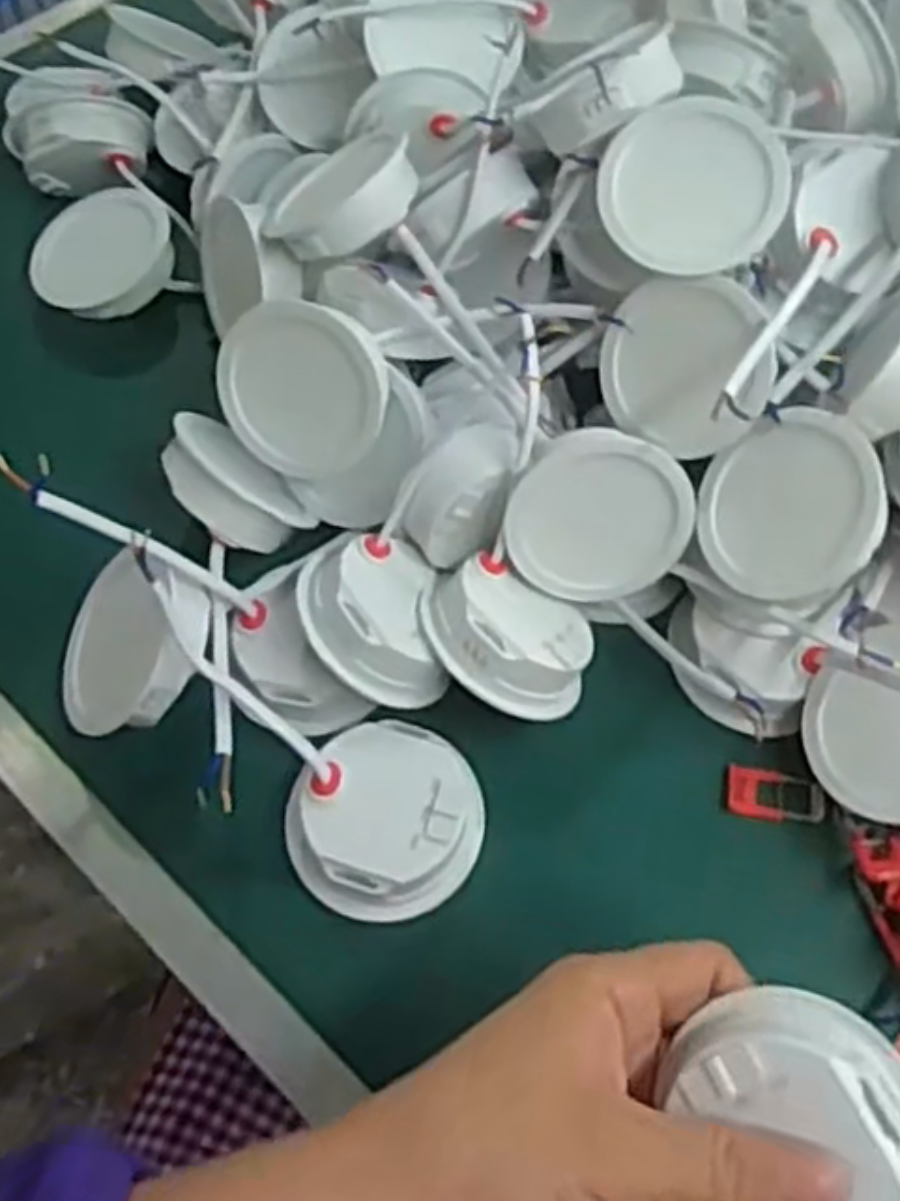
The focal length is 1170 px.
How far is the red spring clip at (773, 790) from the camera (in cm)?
44.9
